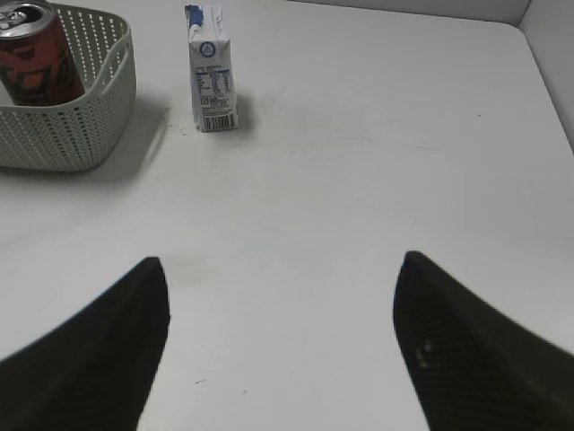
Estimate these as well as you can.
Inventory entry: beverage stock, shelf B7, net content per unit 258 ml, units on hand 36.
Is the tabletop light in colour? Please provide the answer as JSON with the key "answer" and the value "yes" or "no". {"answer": "yes"}
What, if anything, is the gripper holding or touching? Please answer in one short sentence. The gripper is not holding or touching anything.
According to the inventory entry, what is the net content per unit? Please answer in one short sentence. The net content per unit is 258 ml.
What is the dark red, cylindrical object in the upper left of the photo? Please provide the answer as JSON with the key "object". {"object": "can"}
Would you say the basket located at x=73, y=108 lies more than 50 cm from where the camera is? no
